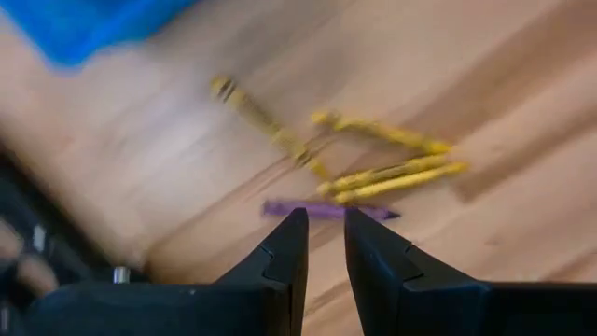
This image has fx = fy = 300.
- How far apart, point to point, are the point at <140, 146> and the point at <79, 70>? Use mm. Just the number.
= 52
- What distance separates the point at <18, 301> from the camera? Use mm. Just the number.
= 182
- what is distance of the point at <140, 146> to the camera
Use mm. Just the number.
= 184
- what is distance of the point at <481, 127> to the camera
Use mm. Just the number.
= 197
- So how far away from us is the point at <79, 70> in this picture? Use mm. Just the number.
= 171
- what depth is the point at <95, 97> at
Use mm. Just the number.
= 175
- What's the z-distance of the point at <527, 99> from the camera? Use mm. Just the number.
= 195
